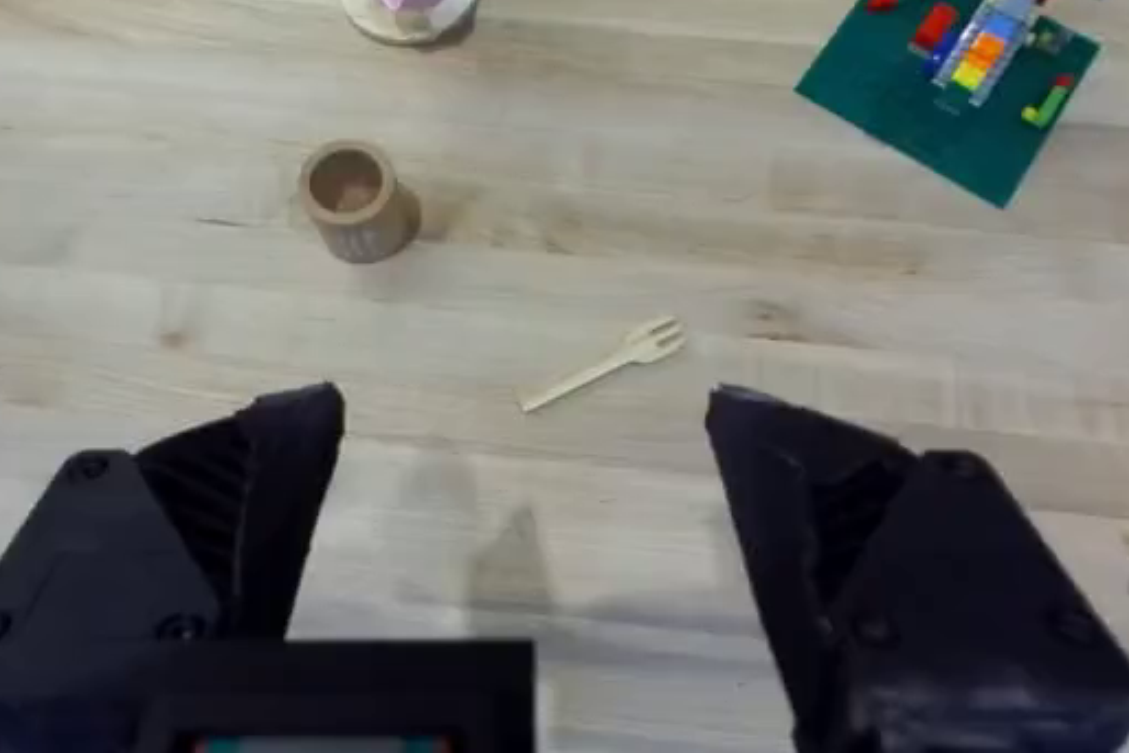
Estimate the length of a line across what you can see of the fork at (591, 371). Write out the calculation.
Actual span: about 11.4 cm
Edge pixels: (520, 407), (681, 327)
Span in the image = sqrt((681 - 520)^2 + (407 - 327)^2) = 180 px
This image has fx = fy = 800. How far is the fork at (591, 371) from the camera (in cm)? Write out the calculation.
Distance = focal length * actual span / span in the image = 800 * 11.4 / 180 = 50.7 cm
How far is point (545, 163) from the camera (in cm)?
54.7
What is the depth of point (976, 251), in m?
0.525
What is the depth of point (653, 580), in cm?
46.1
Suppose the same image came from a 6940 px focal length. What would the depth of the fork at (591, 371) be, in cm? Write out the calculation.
Distance = focal length * actual span / span in the image = 6940 * 11.4 / 180 = 439.5 cm
